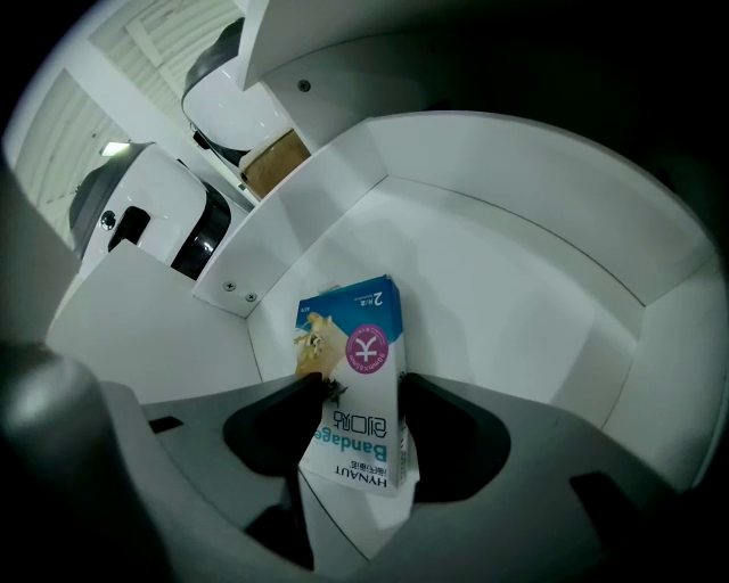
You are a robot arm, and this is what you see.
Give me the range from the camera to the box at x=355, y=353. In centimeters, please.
9.0 cm or so.
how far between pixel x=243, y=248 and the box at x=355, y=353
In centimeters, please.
About 16.9 cm apart.
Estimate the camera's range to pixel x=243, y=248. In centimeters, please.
Pixel x=243, y=248 sits about 16.4 cm away.
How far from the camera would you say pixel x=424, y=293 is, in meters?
0.124 m.
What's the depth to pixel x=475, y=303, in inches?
Depth: 4.1 in.
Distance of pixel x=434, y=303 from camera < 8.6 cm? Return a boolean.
False
